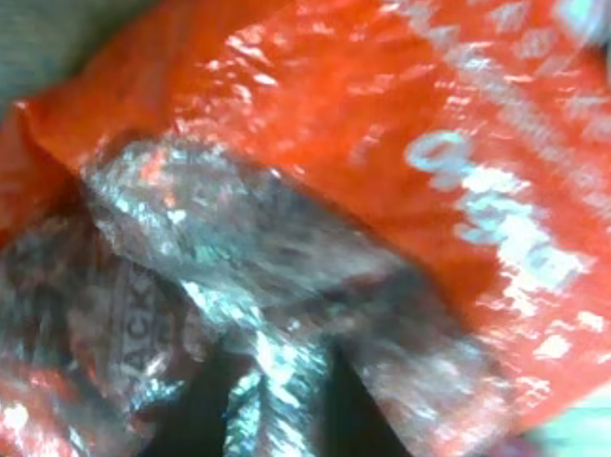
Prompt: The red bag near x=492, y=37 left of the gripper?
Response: nope

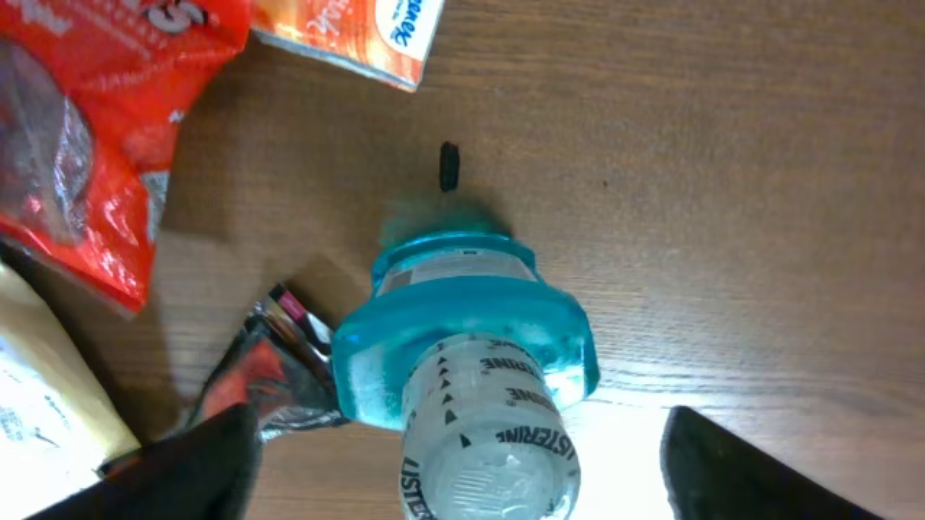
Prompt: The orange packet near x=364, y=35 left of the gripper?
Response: yep

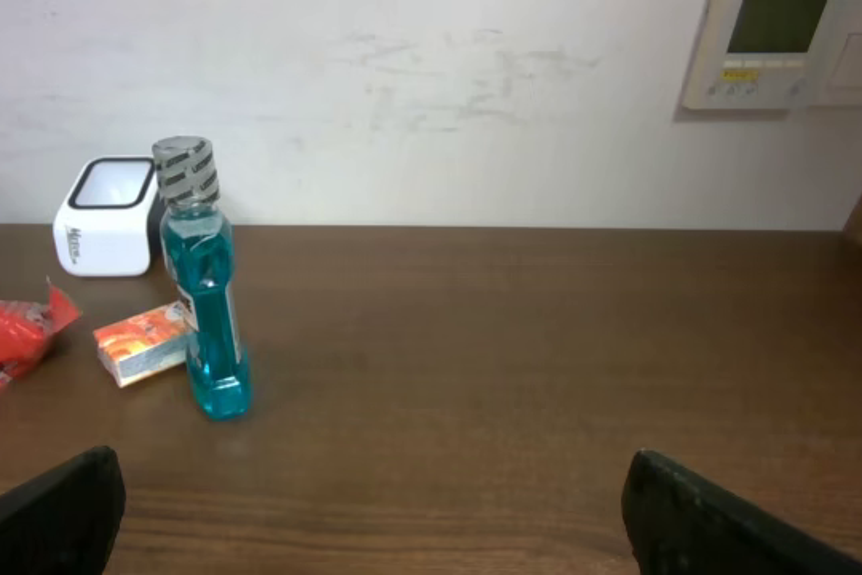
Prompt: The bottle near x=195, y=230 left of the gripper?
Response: yep

